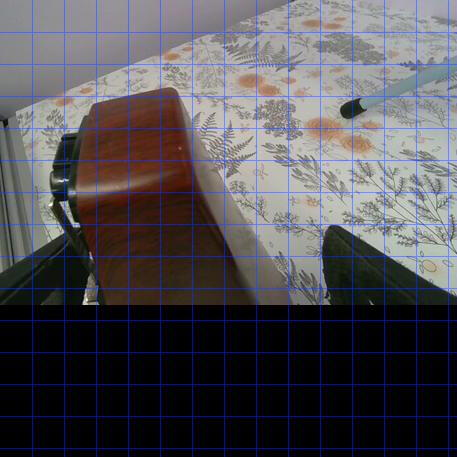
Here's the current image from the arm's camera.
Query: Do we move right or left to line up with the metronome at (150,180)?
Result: Left
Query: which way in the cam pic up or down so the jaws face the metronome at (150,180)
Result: Up
